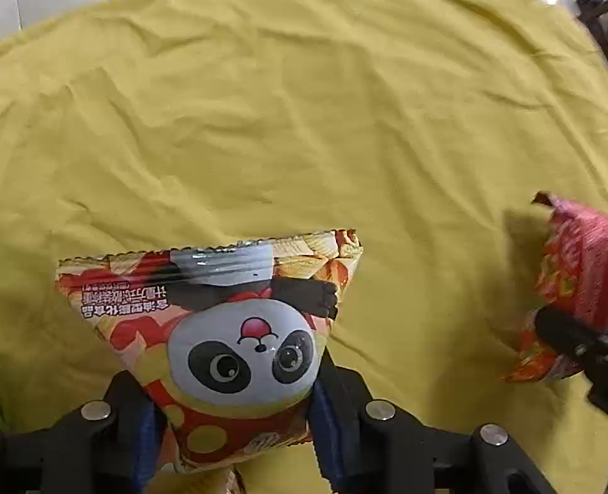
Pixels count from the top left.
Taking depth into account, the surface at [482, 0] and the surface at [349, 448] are 26.5 centimeters apart.
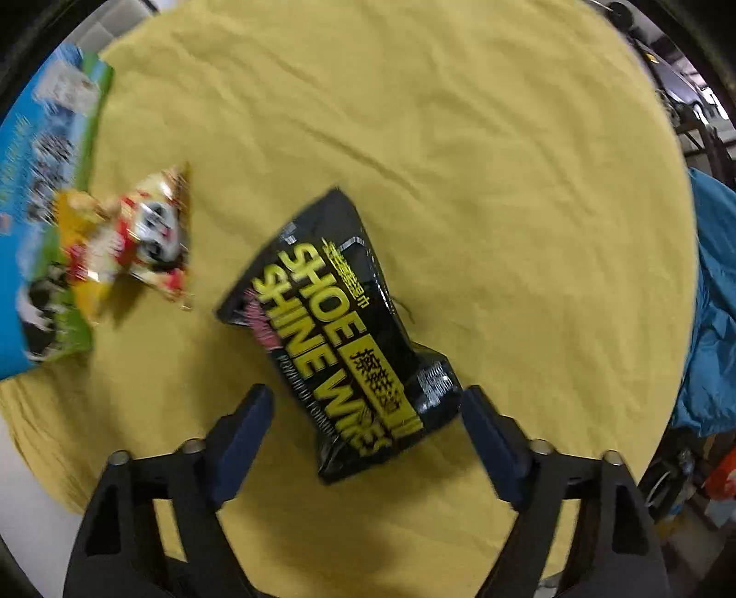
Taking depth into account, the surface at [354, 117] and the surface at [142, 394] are 24.2 centimeters apart.
